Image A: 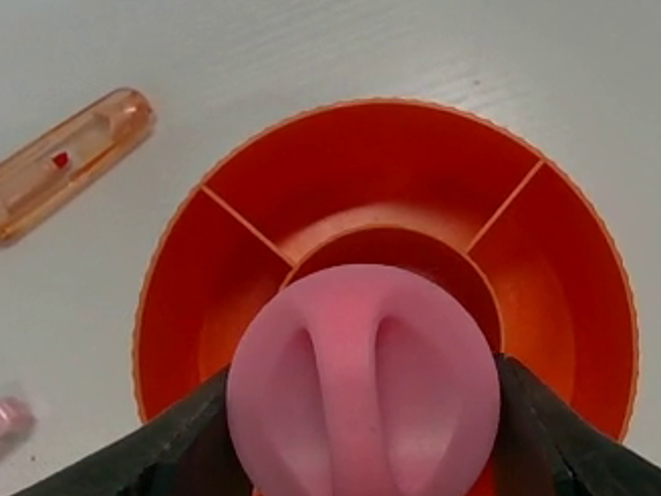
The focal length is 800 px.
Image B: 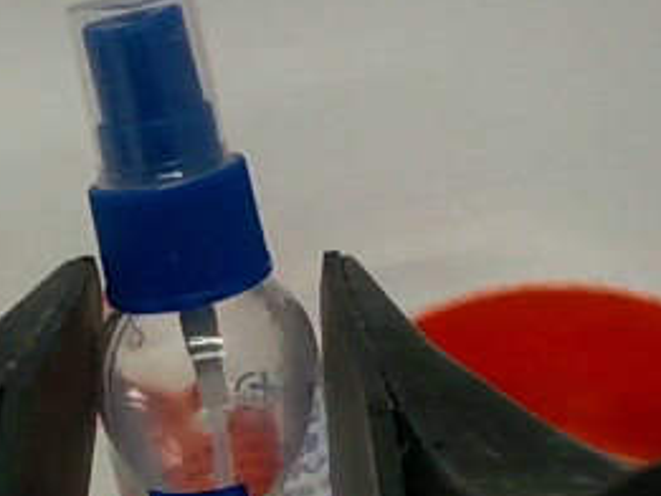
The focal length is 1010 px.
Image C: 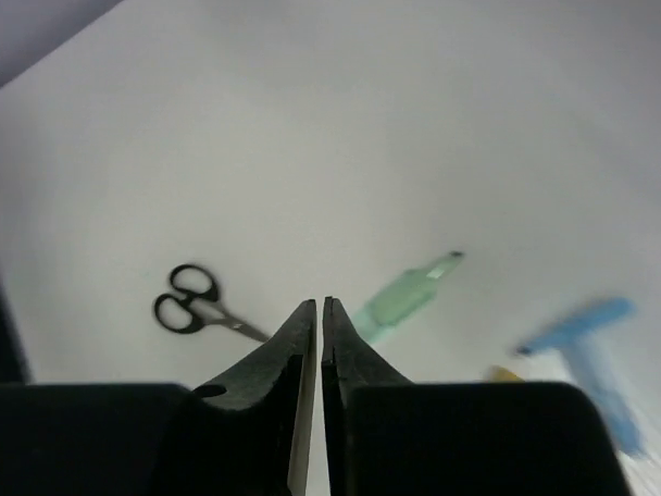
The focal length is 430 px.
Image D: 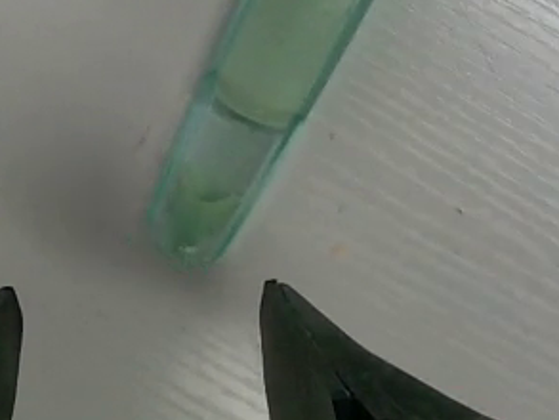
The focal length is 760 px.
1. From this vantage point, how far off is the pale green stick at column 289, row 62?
16.1 cm
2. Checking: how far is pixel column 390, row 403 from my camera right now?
9.1 cm
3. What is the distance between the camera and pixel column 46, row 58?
17.3 cm
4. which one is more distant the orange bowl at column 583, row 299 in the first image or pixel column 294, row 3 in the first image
pixel column 294, row 3 in the first image
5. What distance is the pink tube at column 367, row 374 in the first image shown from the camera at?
11.8 cm
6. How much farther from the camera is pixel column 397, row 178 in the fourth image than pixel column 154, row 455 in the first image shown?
7.6 cm
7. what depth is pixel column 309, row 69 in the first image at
34.4 cm
